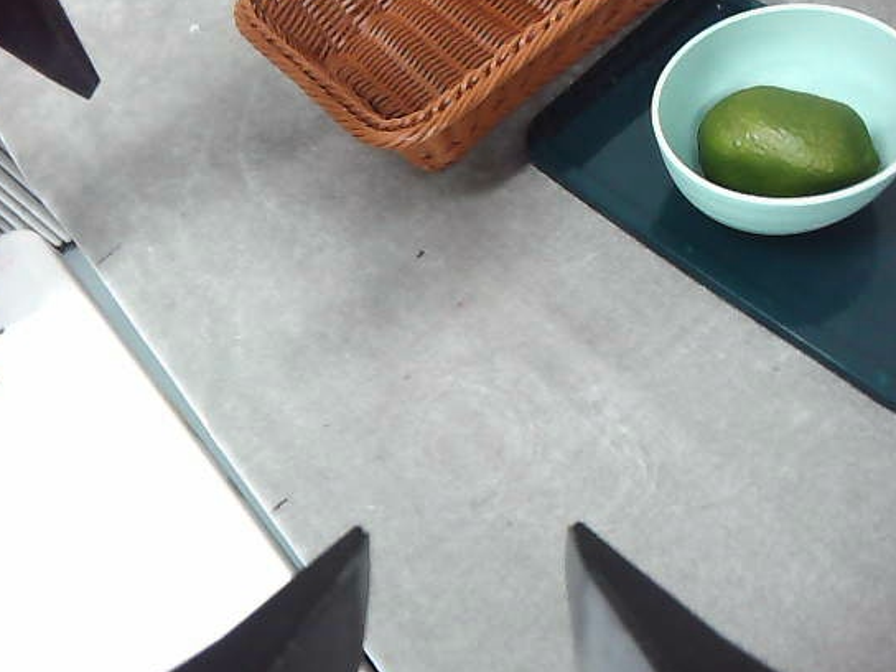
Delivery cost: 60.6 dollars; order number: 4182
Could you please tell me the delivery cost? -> The delivery cost is 60.6 dollars.
If we only count the gripper's forward direction, how far is the teal bowl at [814, 48] from the fingertips? -> about 12 inches
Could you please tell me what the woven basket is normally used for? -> It is normally used for holding or carrying things.
How much should the hand move in the plane normal to the approach direction to point right at the teal bowl at [814, 48]? -> right: 7 inches / up: 3 inches
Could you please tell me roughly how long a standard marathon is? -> About 42.2 kilometres.
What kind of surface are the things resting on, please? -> A flat, mottled grey surface.
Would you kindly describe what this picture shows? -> A gripper's dark fingers are seen over a grey surface with a brown woven basket, a green fruit in a pale teal bowl on a dark tray, and a flat white object at the left.
